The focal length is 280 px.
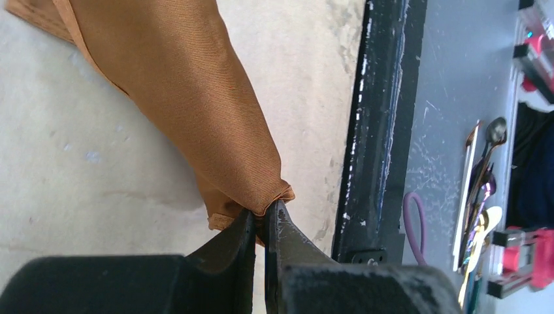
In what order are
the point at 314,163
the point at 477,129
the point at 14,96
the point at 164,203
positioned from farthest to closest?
the point at 477,129, the point at 314,163, the point at 164,203, the point at 14,96

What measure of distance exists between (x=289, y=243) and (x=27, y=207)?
14.2cm

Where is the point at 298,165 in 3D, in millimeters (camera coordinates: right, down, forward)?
(16, 6, 262)

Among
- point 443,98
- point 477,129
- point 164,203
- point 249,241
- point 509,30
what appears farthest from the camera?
point 509,30

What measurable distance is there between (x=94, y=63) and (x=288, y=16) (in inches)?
6.45

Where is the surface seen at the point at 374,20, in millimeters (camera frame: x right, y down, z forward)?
(107, -160, 322)

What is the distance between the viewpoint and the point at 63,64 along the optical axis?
5.82 inches

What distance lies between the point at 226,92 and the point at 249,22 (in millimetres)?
131

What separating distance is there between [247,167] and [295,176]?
14.3 centimetres

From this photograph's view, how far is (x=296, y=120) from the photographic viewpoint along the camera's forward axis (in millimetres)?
257

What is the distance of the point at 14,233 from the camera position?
5.47 inches

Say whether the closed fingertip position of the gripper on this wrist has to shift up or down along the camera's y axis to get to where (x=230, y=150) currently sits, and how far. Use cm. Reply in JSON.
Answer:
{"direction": "up", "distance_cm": 2.9}

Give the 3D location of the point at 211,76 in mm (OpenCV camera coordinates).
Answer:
(-29, -34, 114)

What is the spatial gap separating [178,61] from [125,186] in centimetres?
9.6

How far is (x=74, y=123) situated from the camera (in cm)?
15.2

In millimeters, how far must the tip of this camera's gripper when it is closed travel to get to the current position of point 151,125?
93

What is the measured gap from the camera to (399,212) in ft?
1.222

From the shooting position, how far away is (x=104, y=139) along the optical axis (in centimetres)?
16.1

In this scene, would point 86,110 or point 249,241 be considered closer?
point 249,241

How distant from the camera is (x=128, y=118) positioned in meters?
0.169

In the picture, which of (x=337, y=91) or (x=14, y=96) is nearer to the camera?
(x=14, y=96)

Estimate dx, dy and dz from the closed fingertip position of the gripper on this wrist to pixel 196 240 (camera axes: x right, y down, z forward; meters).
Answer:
(-0.053, 0.033, 0.053)

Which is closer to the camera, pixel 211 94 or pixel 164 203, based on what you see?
pixel 211 94

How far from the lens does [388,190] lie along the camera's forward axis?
13.88 inches

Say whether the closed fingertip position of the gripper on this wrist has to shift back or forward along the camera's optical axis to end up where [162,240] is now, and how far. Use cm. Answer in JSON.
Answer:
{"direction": "forward", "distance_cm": 3.8}

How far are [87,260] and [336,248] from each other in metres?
0.293

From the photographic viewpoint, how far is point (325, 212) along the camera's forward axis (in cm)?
28.9
